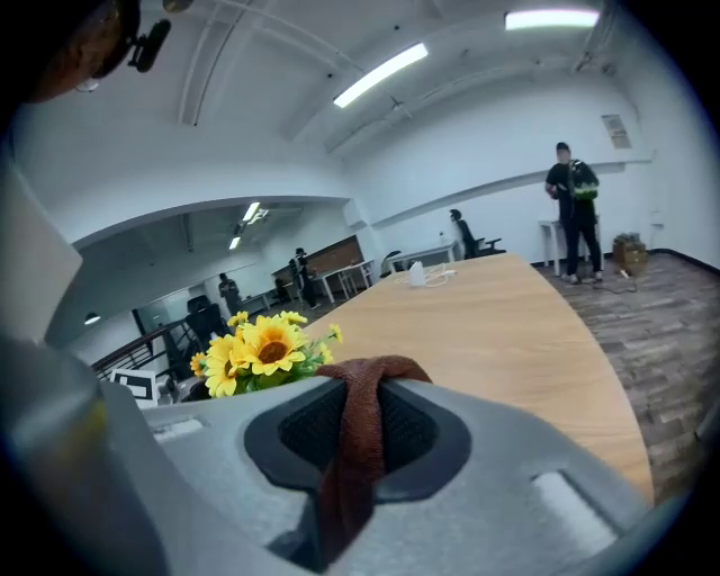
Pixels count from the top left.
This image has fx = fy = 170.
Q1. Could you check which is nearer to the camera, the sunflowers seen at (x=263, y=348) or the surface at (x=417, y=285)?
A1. The sunflowers seen at (x=263, y=348)

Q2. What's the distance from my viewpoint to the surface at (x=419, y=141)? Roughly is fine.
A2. Approx. 7 feet

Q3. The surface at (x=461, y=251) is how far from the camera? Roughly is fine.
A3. Approx. 9 feet

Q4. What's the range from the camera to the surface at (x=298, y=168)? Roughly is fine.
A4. Approx. 8 feet

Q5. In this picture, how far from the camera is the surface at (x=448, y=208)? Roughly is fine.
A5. Approx. 8 feet

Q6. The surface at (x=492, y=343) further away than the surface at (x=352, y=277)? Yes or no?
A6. No

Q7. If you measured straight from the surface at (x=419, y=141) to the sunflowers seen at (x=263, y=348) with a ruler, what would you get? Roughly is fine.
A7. Approx. 11 feet

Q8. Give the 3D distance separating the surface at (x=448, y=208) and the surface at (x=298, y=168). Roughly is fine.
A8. Approx. 9 feet

